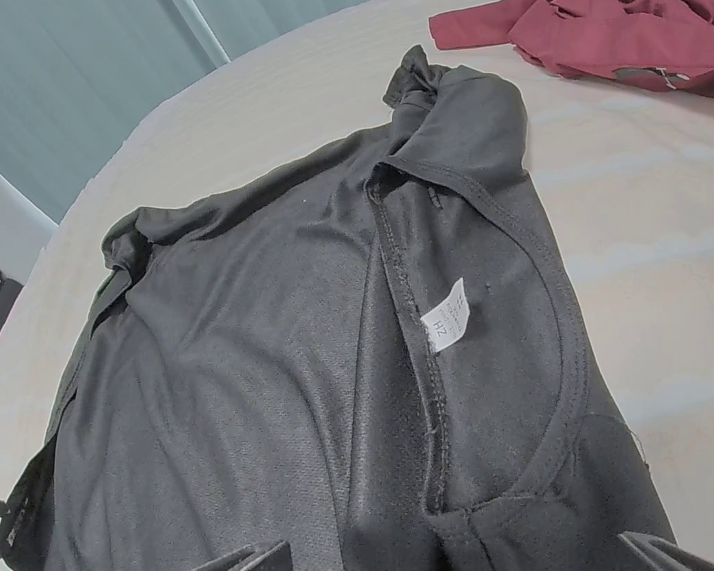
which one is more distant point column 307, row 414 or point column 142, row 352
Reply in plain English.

Point column 142, row 352, by depth.

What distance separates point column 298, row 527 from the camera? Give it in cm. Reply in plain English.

Depth: 13.4 centimeters.

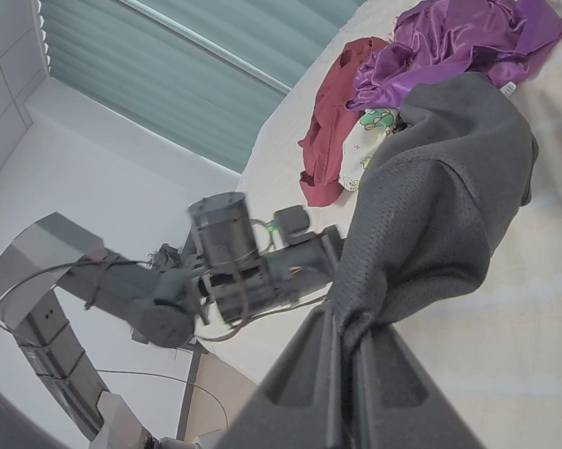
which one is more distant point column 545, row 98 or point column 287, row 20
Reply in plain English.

Point column 287, row 20, by depth.

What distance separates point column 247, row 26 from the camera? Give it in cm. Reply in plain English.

Depth: 148.8 centimeters.

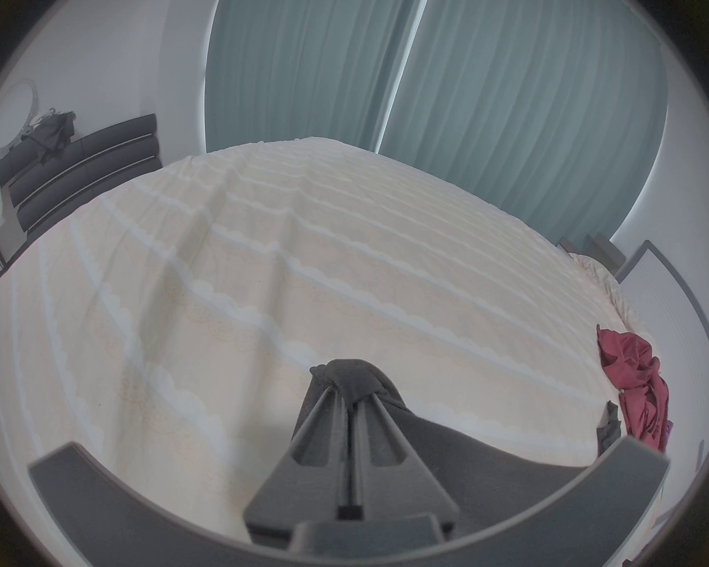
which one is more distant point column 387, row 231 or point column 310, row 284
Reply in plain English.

Point column 387, row 231, by depth.

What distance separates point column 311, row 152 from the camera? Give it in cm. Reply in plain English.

Depth: 56.4 centimeters.

